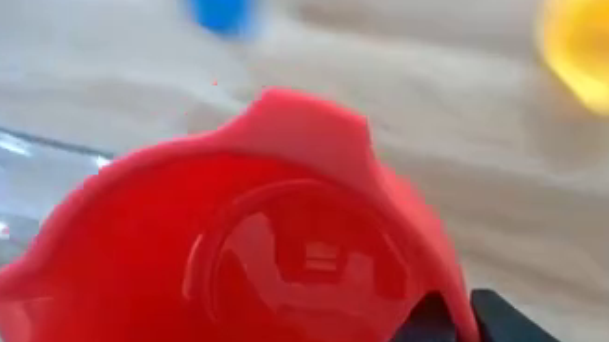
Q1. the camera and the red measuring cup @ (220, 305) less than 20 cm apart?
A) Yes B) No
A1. A) Yes

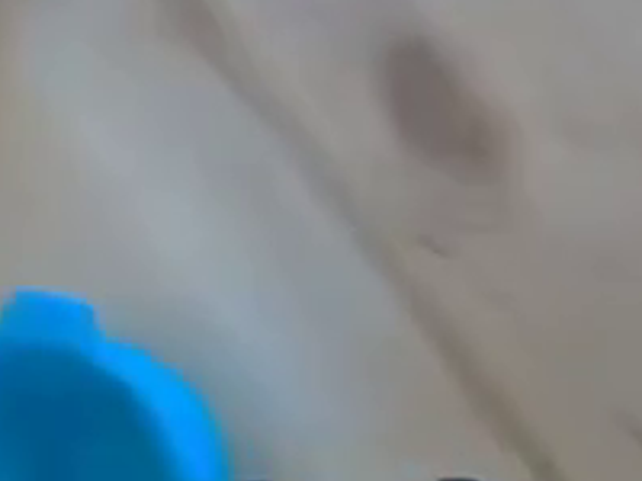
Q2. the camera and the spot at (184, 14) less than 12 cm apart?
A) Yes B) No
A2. B) No

